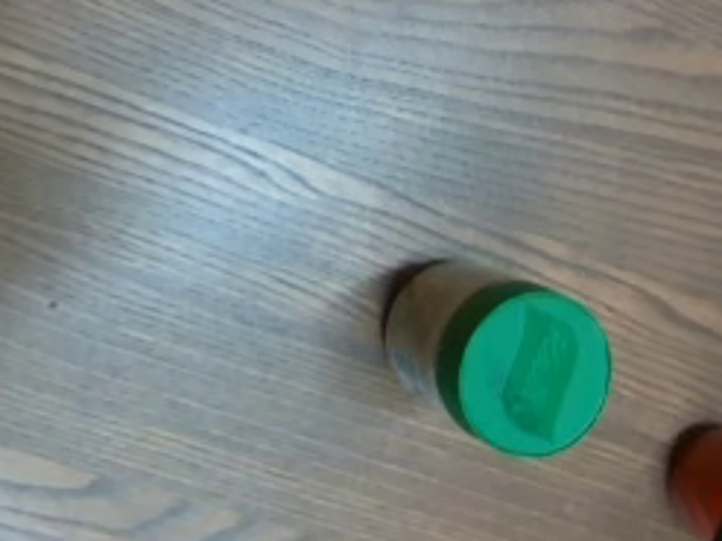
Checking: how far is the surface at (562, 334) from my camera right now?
15.0 in.

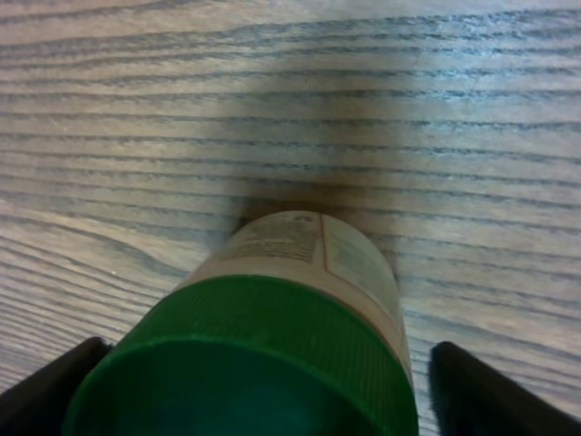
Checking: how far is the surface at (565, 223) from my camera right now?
4.9 in.

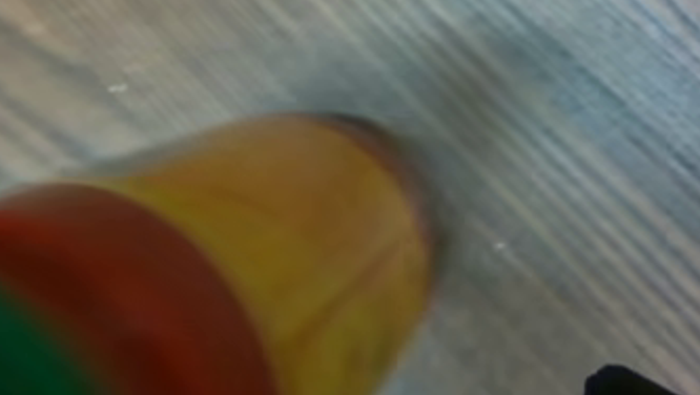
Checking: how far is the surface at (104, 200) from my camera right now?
3.8 in.

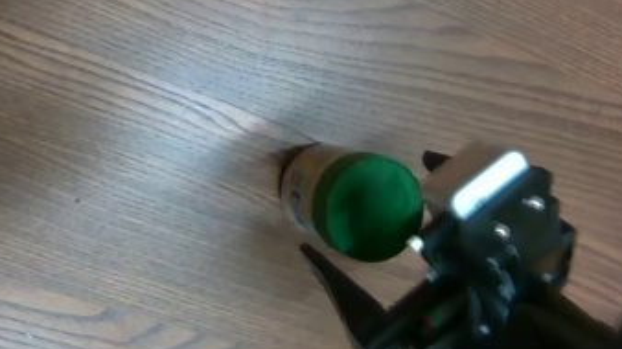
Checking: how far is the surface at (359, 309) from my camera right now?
12.3 in.

